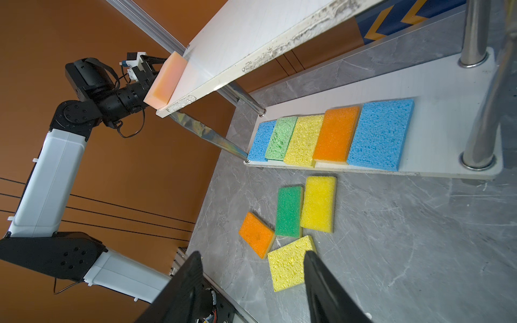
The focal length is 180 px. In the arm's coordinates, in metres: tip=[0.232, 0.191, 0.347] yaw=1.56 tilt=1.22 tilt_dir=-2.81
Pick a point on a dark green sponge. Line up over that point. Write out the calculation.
Dark green sponge: pixel (289, 194)
Going straight down, the gripper lands at: (392, 281)
Offset right in the picture: about -0.154 m
Offset up in the picture: about 0.185 m
Picture right, in the arm's axes = (cos(yaw), sin(yaw)) = (cos(1.56), sin(1.56)) = (0.011, 1.000)
Picture up, in the arm's axes = (-sin(yaw), cos(yaw)) = (-1.000, 0.011)
Move = offset right * picture right + offset up * picture up = -0.154 * (0.011, 1.000) + 0.185 * (-1.000, 0.011) = (-0.187, -0.152) m
New position = tip + move = (0.232, 0.191) + (-0.187, -0.152) = (0.045, 0.039) m
Distance to move = sqrt((-0.187)^2 + (-0.152)^2) = 0.241 m
Lined up already (within 0.02 m)? 0.241 >= 0.02, so no
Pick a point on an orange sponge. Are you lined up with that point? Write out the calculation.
Orange sponge: pixel (257, 234)
Going straight down, the gripper lands at: (392, 281)
Offset right in the picture: about -0.271 m
Offset up in the picture: about 0.111 m
Picture right, in the arm's axes = (cos(yaw), sin(yaw)) = (cos(1.56), sin(1.56)) = (0.011, 1.000)
Picture up, in the arm's axes = (-sin(yaw), cos(yaw)) = (-1.000, 0.011)
Move = offset right * picture right + offset up * picture up = -0.271 * (0.011, 1.000) + 0.111 * (-1.000, 0.011) = (-0.114, -0.270) m
New position = tip + move = (0.232, 0.191) + (-0.114, -0.270) = (0.118, -0.079) m
Distance to move = sqrt((-0.114)^2 + (-0.270)^2) = 0.293 m
Lined up (within 0.02 m)? 0.293 >= 0.02, so no
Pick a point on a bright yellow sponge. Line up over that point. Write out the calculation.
Bright yellow sponge: pixel (316, 219)
Going straight down, the gripper lands at: (392, 281)
Offset right in the picture: about -0.096 m
Offset up in the picture: about 0.112 m
Picture right, in the arm's axes = (cos(yaw), sin(yaw)) = (cos(1.56), sin(1.56)) = (0.011, 1.000)
Picture up, in the arm's axes = (-sin(yaw), cos(yaw)) = (-1.000, 0.011)
Move = offset right * picture right + offset up * picture up = -0.096 * (0.011, 1.000) + 0.112 * (-1.000, 0.011) = (-0.113, -0.095) m
New position = tip + move = (0.232, 0.191) + (-0.113, -0.095) = (0.119, 0.096) m
Distance to move = sqrt((-0.113)^2 + (-0.095)^2) = 0.148 m
Lined up already (within 0.02 m)? 0.148 >= 0.02, so no
